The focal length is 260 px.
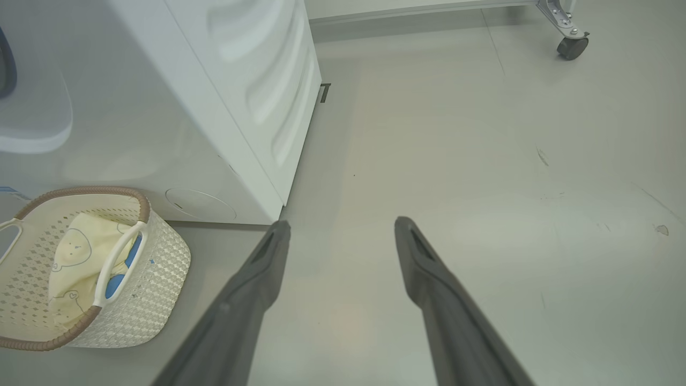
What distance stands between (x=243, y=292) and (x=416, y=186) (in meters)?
0.448

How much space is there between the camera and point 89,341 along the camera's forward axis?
0.997ft

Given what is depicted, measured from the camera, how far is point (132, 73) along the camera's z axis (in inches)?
8.74

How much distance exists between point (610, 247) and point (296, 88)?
1.924 ft

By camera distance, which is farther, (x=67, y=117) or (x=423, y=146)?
(x=423, y=146)

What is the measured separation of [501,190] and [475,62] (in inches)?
15.55

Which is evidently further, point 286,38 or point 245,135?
point 286,38

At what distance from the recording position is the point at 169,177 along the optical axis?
0.359m

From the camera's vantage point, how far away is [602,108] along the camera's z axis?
0.530m

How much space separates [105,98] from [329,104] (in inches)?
18.61

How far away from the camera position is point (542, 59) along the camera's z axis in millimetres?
639

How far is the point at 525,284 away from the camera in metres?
0.370

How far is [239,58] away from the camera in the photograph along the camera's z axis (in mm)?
335

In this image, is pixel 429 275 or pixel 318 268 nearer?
pixel 429 275

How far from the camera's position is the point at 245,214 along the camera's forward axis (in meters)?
0.428

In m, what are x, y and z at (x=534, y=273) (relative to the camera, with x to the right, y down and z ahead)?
(0.275, 0.119, 0.376)

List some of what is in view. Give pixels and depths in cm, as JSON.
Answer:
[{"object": "basket", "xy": [161, 268], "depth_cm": 38.8}, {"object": "washer", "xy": [214, 108], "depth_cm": 29.4}]

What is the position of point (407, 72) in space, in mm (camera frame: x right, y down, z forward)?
(164, -314, 689)
